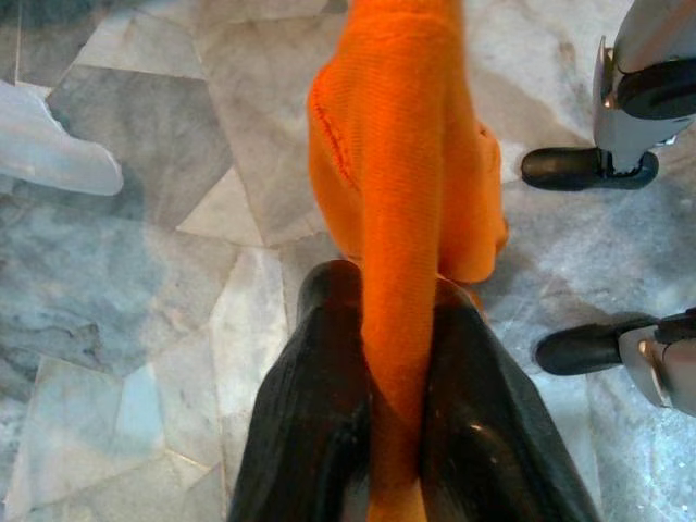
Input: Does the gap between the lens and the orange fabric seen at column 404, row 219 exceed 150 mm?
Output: no
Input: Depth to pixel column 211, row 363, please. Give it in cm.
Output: Pixel column 211, row 363 sits about 78.1 cm away.
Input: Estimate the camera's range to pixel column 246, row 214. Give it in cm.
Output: Roughly 79.6 cm from the viewpoint.
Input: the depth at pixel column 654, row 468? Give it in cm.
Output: Approximately 62.1 cm.
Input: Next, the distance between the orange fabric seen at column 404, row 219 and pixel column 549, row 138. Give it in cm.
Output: ~72.1 cm
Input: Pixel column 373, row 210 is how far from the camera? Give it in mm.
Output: It's 63 mm away.
